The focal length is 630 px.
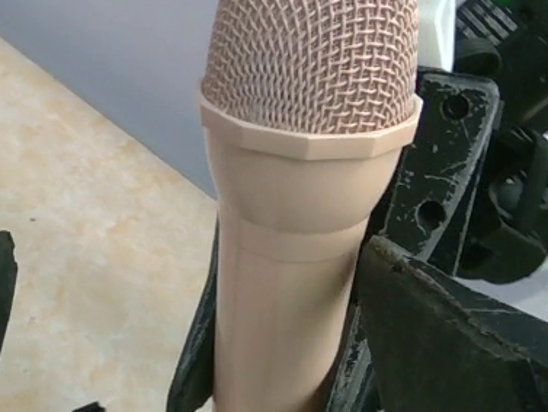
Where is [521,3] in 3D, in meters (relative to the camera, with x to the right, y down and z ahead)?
(0.098, -0.082, 0.264)

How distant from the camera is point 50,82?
0.777 metres

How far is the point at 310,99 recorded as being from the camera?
0.122 m

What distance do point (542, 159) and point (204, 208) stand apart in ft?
1.660

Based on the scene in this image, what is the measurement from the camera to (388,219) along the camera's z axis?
0.633 feet

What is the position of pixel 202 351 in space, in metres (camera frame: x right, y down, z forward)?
(-0.021, 0.041, 0.178)

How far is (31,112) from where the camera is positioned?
2.357 feet

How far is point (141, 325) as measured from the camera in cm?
60.0

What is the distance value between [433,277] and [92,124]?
2.331 feet

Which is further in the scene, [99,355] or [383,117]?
[99,355]

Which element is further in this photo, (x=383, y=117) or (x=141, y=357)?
(x=141, y=357)

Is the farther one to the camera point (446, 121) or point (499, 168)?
point (499, 168)

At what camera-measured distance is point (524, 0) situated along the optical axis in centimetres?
26.3

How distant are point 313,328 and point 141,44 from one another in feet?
2.394

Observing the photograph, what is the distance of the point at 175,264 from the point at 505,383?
0.614 meters

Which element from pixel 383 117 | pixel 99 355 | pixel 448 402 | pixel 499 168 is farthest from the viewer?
pixel 99 355

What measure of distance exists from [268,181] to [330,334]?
52 millimetres

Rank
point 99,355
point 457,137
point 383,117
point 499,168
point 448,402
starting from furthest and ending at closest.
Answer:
point 99,355, point 499,168, point 457,137, point 383,117, point 448,402

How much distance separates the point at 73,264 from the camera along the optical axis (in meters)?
0.602

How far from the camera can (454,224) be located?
20.8 cm

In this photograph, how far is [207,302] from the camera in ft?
0.606

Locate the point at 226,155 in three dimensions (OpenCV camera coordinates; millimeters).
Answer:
(-10, -11, 131)

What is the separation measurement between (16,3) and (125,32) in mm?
178
